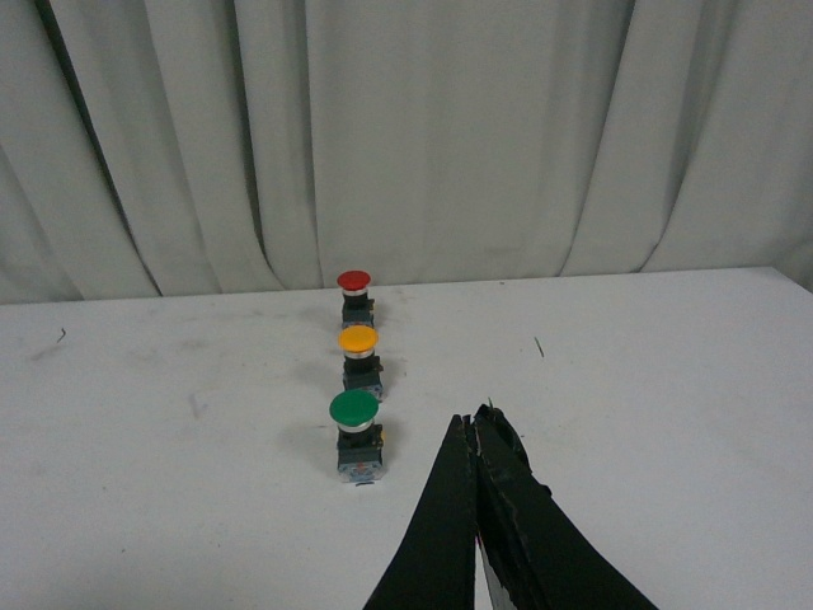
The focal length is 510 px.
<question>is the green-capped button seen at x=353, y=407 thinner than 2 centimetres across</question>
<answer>no</answer>
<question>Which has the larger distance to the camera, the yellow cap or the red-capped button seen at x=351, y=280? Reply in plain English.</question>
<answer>The red-capped button is further away.</answer>
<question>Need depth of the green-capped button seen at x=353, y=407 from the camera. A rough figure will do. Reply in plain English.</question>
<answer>I'd say 39 centimetres.</answer>
